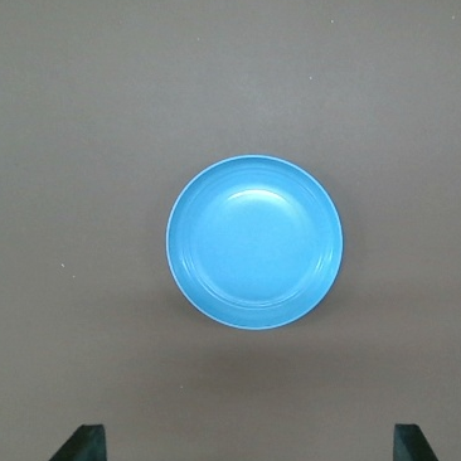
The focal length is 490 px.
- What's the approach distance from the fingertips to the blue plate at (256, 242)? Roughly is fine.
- Around 41 cm forward.
